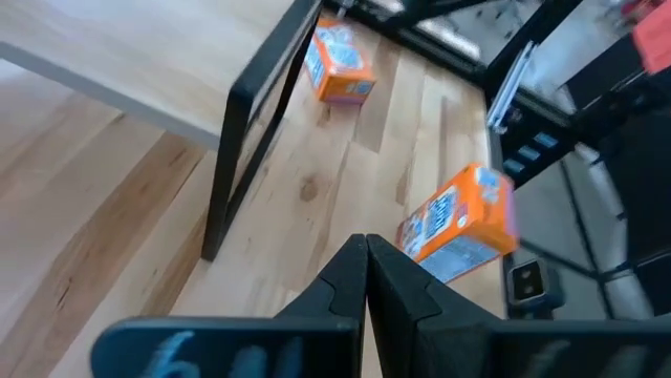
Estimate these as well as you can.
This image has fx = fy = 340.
**Which is the far one, the spot at pixel (579, 308) or the spot at pixel (486, 210)?
(A) the spot at pixel (486, 210)
(B) the spot at pixel (579, 308)**
(B)

**Say the depth of the spot at pixel (106, 271).
(A) 48.1 centimetres
(B) 24.7 centimetres**
(B)

**Is the spot at pixel (453, 250) nearer the camera than the spot at pixel (607, 103) is?
(A) Yes
(B) No**
(A)

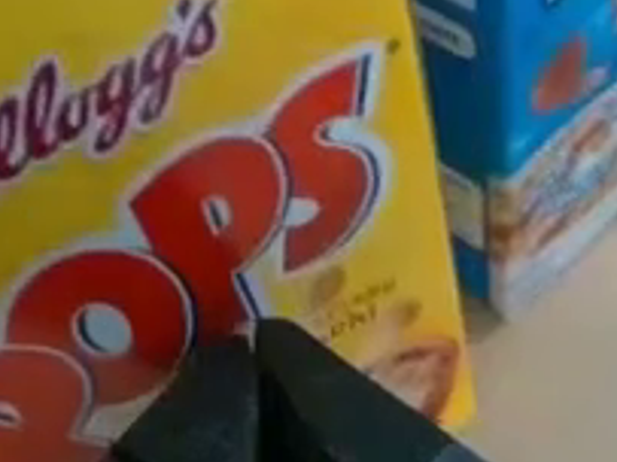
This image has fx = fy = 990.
**Which is the far one, the spot at pixel (423, 186) or the spot at pixel (214, 399)?
(A) the spot at pixel (214, 399)
(B) the spot at pixel (423, 186)**
(B)

**Say the depth of the spot at pixel (138, 262).
(A) 9.7 centimetres
(B) 5.6 centimetres
(C) 16.6 centimetres
(D) 3.3 centimetres**
(A)

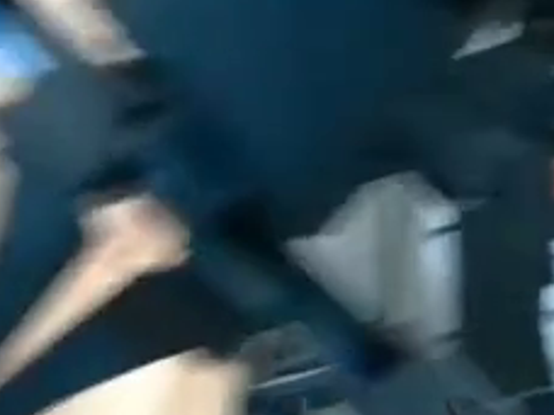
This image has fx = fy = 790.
**Which is the far one, the spot at pixel (76, 406) or the spot at pixel (23, 57)?
(A) the spot at pixel (76, 406)
(B) the spot at pixel (23, 57)**
(A)

**Say the depth of the spot at pixel (338, 309).
(A) 16.3 centimetres
(B) 10.5 centimetres
(C) 4.4 centimetres
(D) 6.8 centimetres**
(A)

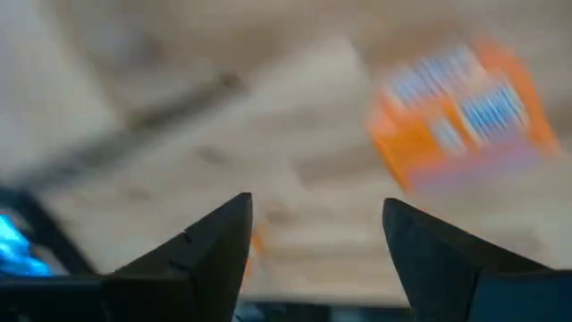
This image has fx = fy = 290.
**Which is the far one, the spot at pixel (475, 287) or the spot at pixel (410, 44)?
(A) the spot at pixel (475, 287)
(B) the spot at pixel (410, 44)**
(B)

**Say the depth of the spot at pixel (133, 232).
(A) 159.9 centimetres
(B) 89.3 centimetres
(C) 49.9 centimetres
(D) 286.2 centimetres**
(C)

